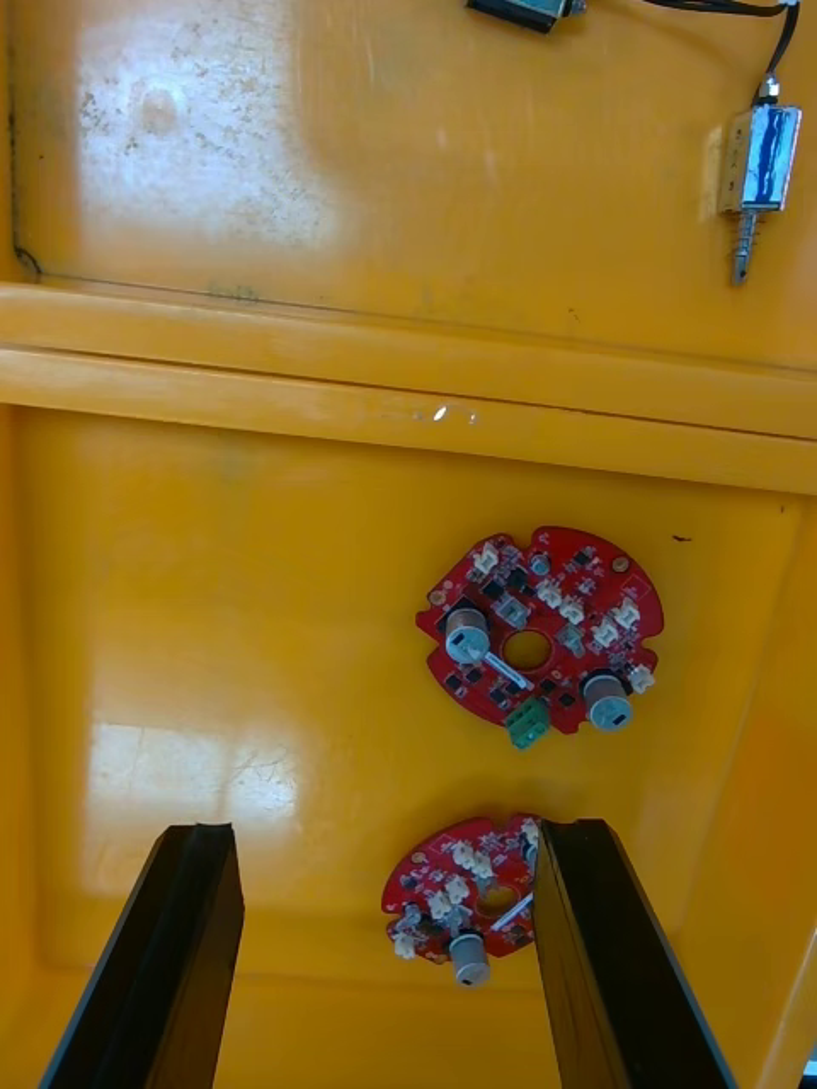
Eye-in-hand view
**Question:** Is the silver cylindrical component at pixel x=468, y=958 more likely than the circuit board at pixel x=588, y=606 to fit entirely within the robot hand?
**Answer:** yes

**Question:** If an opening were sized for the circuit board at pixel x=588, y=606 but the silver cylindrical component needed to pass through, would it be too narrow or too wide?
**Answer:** too wide

